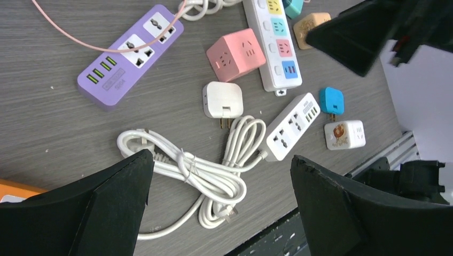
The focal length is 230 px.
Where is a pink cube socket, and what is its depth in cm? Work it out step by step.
Position in the image: (235, 54)
Edges: (211, 65), (258, 44)
Apparent span = sqrt((258 - 211)^2 + (65 - 44)^2) = 51 px
Real span ≈ 8.1 cm
Distance from the camera = focal length * real span / apparent span = 230 * 8.1 / 51 = 36.5 cm
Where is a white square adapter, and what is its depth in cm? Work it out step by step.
Position in the image: (345, 132)
Edges: (342, 121), (347, 148)
Apparent span = sqrt((347 - 342)^2 + (148 - 121)^2) = 27 px
Real span ≈ 5.6 cm
Distance from the camera = focal length * real span / apparent span = 230 * 5.6 / 27 = 47.7 cm
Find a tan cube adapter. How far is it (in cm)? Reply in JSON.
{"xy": [317, 18], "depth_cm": 45.3}
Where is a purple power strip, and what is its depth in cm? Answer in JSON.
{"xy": [109, 77], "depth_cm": 26.9}
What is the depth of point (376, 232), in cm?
6.5
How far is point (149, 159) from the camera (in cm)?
14.0
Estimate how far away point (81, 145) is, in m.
0.271
